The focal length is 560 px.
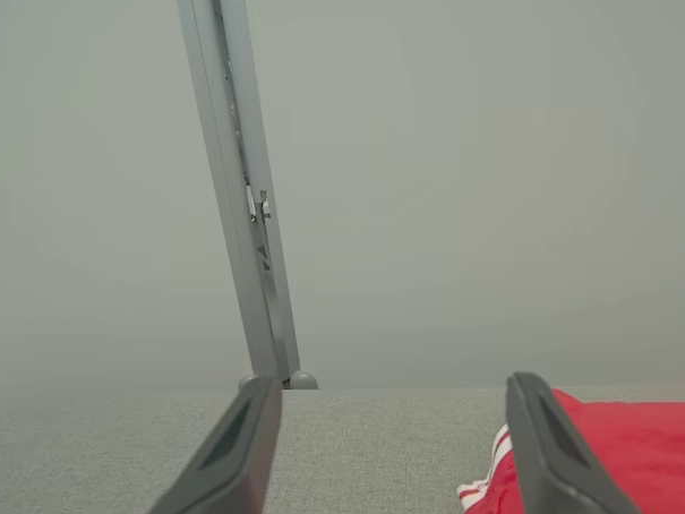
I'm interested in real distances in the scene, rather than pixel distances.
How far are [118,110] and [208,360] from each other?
1.137ft

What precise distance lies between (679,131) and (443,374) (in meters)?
0.407

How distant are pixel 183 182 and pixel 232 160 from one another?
2.79 inches

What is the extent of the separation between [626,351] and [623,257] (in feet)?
0.419

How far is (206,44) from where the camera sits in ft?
2.316

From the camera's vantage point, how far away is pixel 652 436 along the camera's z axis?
27.0cm

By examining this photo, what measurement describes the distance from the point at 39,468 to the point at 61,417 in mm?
94

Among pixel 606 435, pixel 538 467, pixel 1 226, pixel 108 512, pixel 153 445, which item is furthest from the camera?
pixel 1 226

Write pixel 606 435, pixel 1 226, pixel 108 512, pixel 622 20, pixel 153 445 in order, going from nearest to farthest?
1. pixel 606 435
2. pixel 108 512
3. pixel 153 445
4. pixel 622 20
5. pixel 1 226

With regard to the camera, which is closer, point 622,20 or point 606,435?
point 606,435

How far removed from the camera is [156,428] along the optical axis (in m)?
0.448

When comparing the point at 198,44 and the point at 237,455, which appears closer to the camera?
the point at 237,455

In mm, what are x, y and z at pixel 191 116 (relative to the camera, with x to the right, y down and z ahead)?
(-182, -167, 726)

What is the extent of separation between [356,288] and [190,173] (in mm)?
253

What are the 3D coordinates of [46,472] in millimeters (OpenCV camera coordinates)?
(-212, 155, 396)

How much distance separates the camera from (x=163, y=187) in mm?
757

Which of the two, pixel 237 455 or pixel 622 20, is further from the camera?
pixel 622 20

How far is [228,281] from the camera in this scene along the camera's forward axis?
0.777 m

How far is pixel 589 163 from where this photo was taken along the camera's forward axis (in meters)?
0.647

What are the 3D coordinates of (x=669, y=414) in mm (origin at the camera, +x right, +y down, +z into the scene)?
(178, 85, 283)

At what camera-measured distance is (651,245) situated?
2.144 ft

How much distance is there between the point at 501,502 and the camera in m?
0.265

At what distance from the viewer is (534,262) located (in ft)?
2.261
